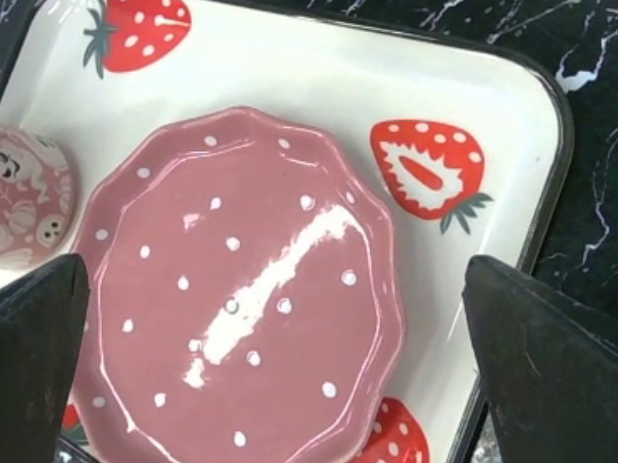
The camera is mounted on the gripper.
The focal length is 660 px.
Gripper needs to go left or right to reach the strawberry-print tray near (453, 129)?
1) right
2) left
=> 1)
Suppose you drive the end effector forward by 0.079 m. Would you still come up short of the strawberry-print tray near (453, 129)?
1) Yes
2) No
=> 1)
